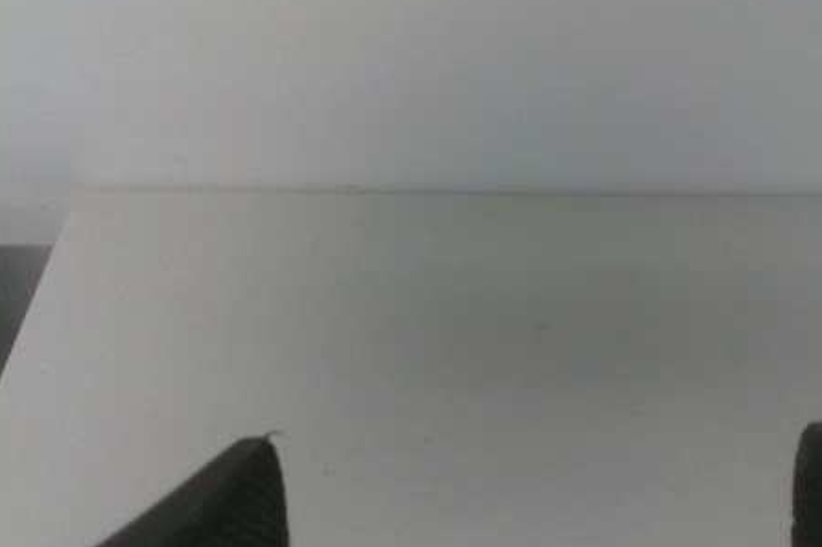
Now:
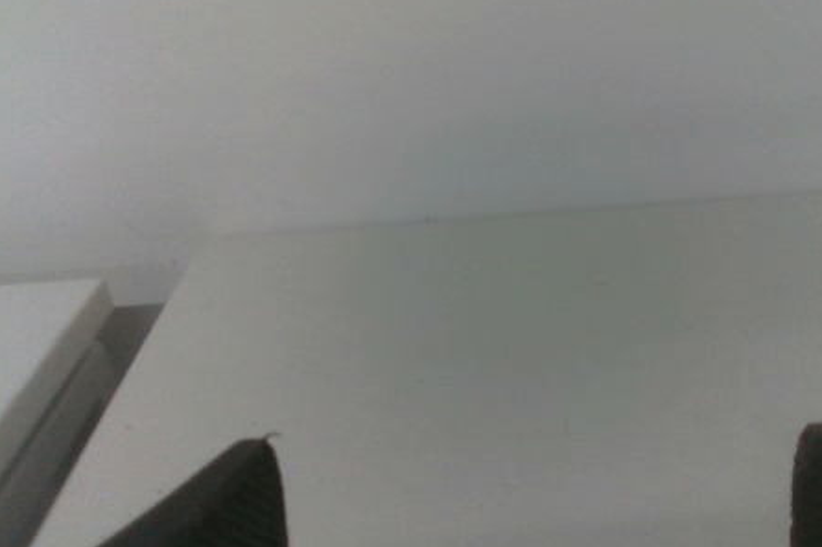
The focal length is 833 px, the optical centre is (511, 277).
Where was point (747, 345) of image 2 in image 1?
[691, 453]
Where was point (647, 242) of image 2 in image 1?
[600, 270]
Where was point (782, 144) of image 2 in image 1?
[761, 162]
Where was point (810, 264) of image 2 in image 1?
[767, 328]
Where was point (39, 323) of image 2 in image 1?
out of view
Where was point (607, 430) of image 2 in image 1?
out of view
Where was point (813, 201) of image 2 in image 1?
[781, 225]
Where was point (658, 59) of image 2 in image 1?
[642, 68]
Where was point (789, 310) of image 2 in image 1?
[739, 401]
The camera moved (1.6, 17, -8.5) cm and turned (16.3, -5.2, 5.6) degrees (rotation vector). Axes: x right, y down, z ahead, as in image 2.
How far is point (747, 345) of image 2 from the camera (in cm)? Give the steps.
In image 1: (691, 453)
Lens distortion: small
Without the rotation = (691, 453) rotated by (-16.3, 5.2, -5.6) degrees = (828, 707)
Disparity in y = 707 − 345 = 362 px
Pixels from centre = 707 − 277 = 430 px
Depth = (focal length × move down − pixels from centre × move ahead) / disparity = (833 × 17 − 430 × (-8.5)) / 362 = (14161 − (-3655)) / 362 = 17816 / 362 = 49.2 cm
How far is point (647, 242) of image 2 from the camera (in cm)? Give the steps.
In image 1: (600, 270)
Lens distortion: small
Without the rotation = (600, 270) rotated by (-16.3, 5.2, -5.6) degrees = (694, 501)
Disparity in y = 501 − 242 = 259 px
Pixels from centre = 501 − 277 = 224 px
Depth = (focal length × move down − pixels from centre × move ahead) / disparity = (833 × 17 − 224 × (-8.5)) / 259 = (14161 − (-1904)) / 259 = 16065 / 259 = 62.0 cm
